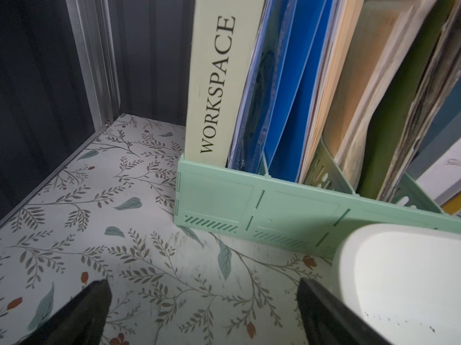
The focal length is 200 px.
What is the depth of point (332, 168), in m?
0.214
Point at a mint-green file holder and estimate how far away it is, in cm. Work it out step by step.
Location: (295, 217)
Edges: (320, 256), (338, 167)
Span in the image = √((338 − 320)² + (256 − 167)²) = 91 px
Real span ≈ 9.7 cm
Depth = focal length × real span / span in the image = 200 × 9.7 / 91 = 21.3 cm
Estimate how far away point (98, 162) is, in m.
0.299
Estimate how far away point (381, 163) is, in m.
0.197
